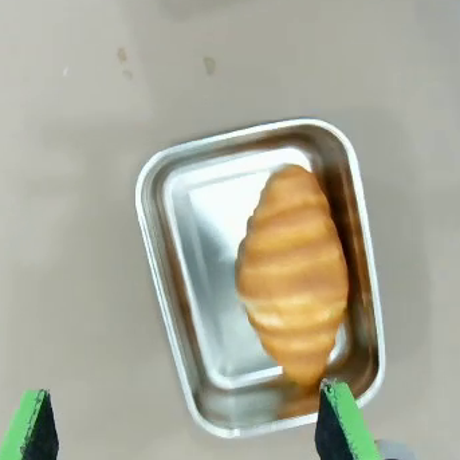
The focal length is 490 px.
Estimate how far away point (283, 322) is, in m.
0.288
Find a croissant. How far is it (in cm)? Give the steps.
Position in the image: (291, 264)
Edges: (238, 294), (345, 261)
Span in the image = sqrt((345 - 238)^2 + (294 - 261)^2) = 112 px
True span ≈ 7.0 cm
Distance from the camera = focal length * true span / span in the image = 490 * 7.0 / 112 = 30.6 cm
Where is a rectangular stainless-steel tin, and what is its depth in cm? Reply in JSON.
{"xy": [201, 185], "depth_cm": 31.8}
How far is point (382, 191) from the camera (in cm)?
30.9
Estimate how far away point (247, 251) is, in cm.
30.3
